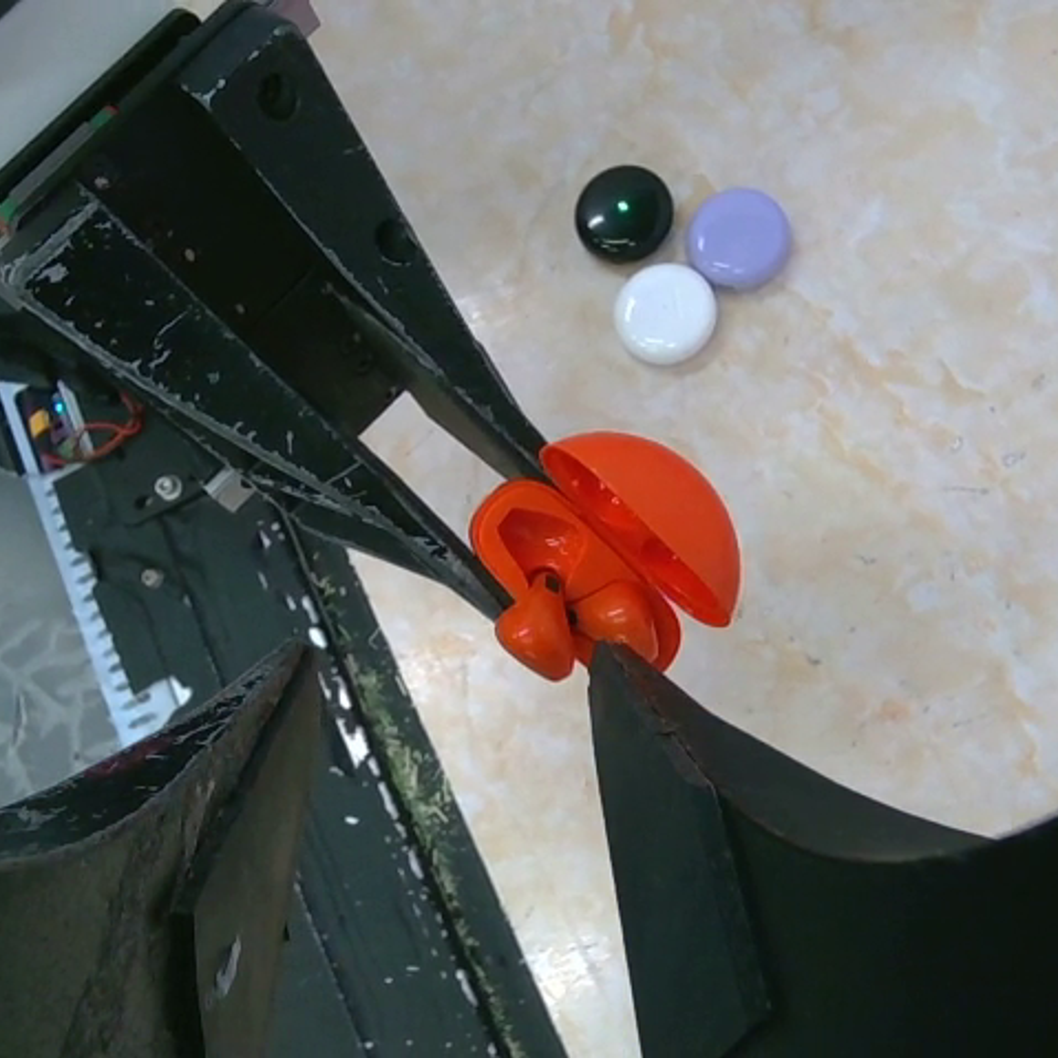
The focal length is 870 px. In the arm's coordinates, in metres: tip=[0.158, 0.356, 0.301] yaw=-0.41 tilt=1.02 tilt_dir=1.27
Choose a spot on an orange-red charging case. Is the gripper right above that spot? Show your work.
Orange-red charging case: at (630, 529)
Where the gripper would land: (566, 656)
Gap right in the picture: about 0.029 m
Gap up in the picture: about 0.024 m
Picture right, in the arm's axes = (cos(yaw), sin(yaw)) = (cos(-0.41), sin(-0.41)) = (0.917, -0.399)
Picture up, in the arm's axes = (-sin(yaw), cos(yaw)) = (0.399, 0.917)
Move = gap right * picture right + gap up * picture up = 0.029 * (0.917, -0.399) + 0.024 * (0.399, 0.917) = (0.036, 0.010) m
New position = tip + move = (0.158, 0.356) + (0.036, 0.010) = (0.194, 0.366) m
Length of the move = sqrt(0.036^2 + 0.010^2) = 0.037 m
Lined up (within 0.02 m)? 0.037 >= 0.02, so no
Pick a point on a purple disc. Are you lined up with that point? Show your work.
Purple disc: at (738, 233)
Where the gripper would land: (566, 656)
Gap right in the picture: about 0.086 m
Gap up in the picture: about 0.201 m
Picture right, in the arm's axes = (cos(yaw), sin(yaw)) = (cos(-0.41), sin(-0.41)) = (0.917, -0.399)
Picture up, in the arm's axes = (-sin(yaw), cos(yaw)) = (0.399, 0.917)
Move = gap right * picture right + gap up * picture up = 0.086 * (0.917, -0.399) + 0.201 * (0.399, 0.917) = (0.159, 0.150) m
New position = tip + move = (0.158, 0.356) + (0.159, 0.150) = (0.317, 0.506) m
Length of the move = sqrt(0.159^2 + 0.150^2) = 0.219 m
Lined up (within 0.02 m)? 0.219 >= 0.02, so no
